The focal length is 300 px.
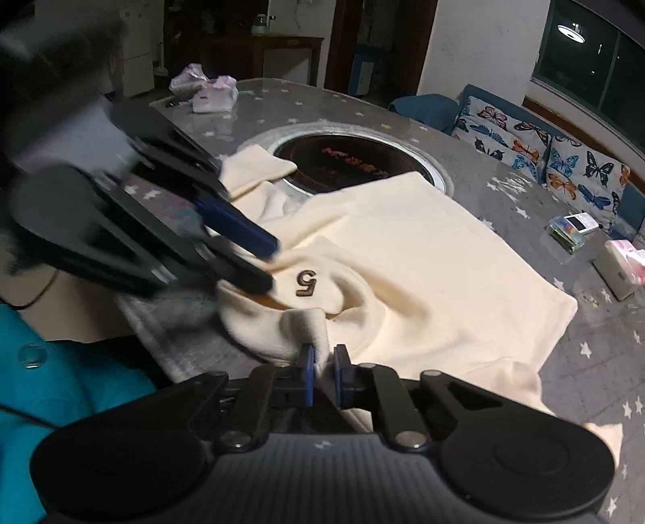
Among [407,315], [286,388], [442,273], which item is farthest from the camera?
[442,273]

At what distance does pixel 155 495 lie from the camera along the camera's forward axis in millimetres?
34

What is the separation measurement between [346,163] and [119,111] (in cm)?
33.8

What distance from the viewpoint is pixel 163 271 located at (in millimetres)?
117

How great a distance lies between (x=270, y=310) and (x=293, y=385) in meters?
0.097

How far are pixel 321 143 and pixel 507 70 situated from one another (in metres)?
1.998

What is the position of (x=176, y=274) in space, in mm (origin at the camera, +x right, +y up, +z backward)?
(-65, 2, -124)

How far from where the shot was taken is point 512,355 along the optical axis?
0.684ft

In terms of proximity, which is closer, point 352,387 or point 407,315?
point 352,387

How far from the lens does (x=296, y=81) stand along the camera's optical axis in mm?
2435

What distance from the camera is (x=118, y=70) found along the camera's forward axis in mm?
2550

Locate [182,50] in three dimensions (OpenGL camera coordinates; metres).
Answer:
(-1.899, 3.093, -2.824)

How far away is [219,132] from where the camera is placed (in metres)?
0.451

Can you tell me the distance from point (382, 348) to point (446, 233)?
191 millimetres

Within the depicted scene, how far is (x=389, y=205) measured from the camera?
332 mm

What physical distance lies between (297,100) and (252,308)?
2.044ft

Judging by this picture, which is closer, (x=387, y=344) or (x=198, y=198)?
(x=198, y=198)

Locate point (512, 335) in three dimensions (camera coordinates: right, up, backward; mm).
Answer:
(170, -51, -225)

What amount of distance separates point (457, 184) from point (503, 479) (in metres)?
0.460

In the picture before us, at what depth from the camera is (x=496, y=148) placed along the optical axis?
1449mm

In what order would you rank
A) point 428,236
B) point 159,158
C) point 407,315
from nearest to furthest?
point 159,158 < point 407,315 < point 428,236

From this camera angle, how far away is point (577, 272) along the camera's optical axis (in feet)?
1.047

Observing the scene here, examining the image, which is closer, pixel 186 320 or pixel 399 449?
pixel 399 449
